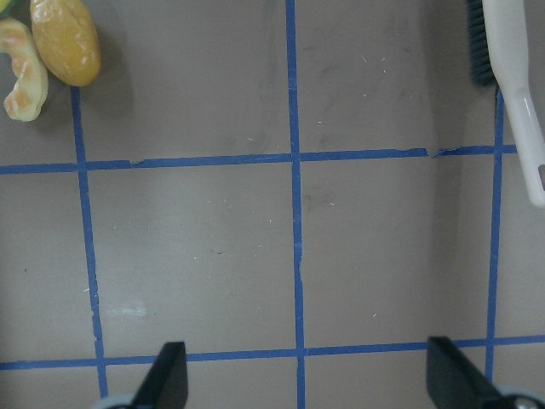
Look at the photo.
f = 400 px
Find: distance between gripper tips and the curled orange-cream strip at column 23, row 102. 39.4cm.
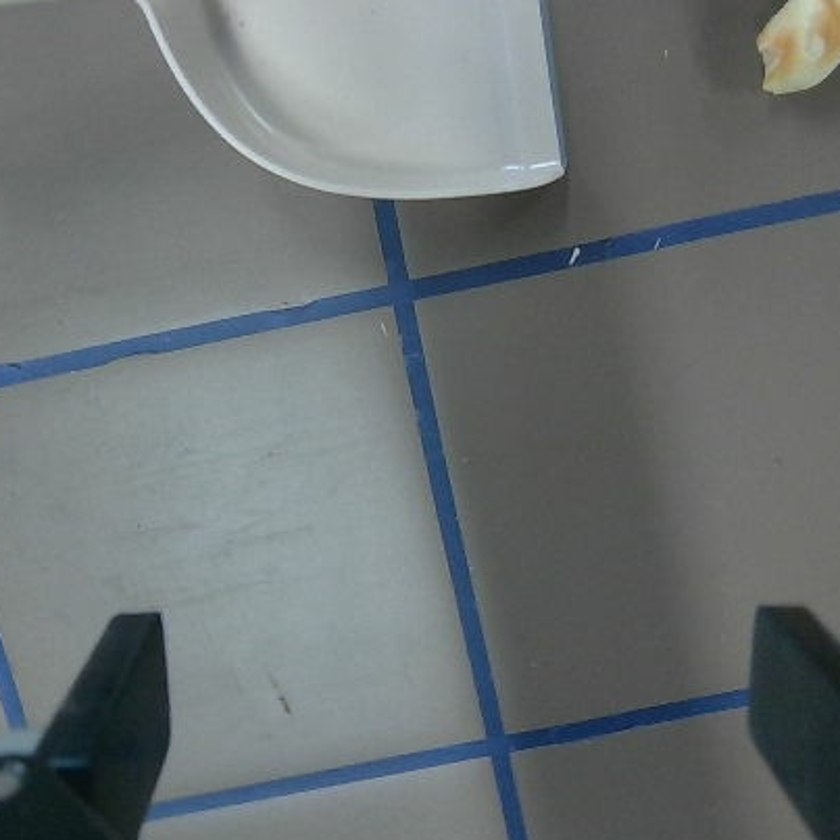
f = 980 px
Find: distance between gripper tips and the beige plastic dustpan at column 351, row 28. 33.6cm.
